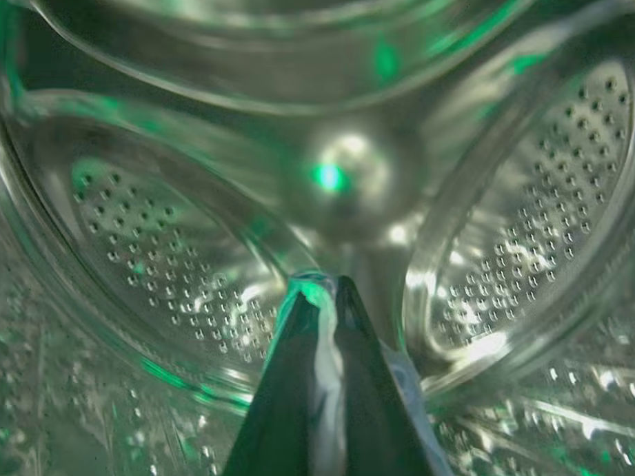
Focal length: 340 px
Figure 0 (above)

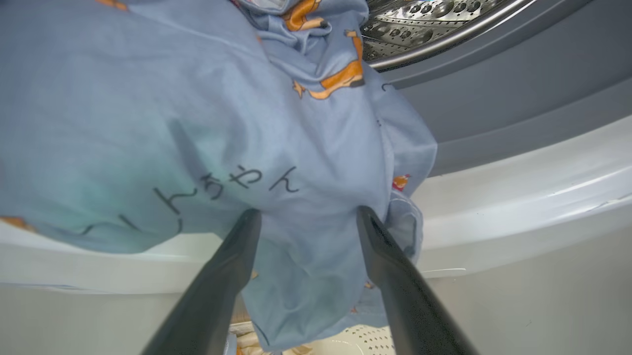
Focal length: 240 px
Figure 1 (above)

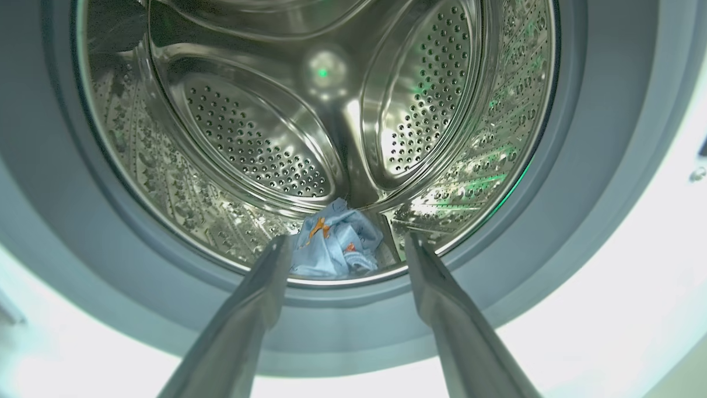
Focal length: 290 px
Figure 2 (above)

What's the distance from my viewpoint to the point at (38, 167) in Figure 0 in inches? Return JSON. {"answer_in": 8.3}
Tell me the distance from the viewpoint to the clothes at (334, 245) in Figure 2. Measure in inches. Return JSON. {"answer_in": 12.0}
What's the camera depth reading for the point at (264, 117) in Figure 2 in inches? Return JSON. {"answer_in": 17.3}
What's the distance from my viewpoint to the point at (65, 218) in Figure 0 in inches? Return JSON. {"answer_in": 9.1}
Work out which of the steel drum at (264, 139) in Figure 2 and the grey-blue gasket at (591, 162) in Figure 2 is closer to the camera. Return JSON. {"answer": "grey-blue gasket"}
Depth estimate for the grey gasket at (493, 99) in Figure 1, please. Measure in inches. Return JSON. {"answer_in": 4.6}
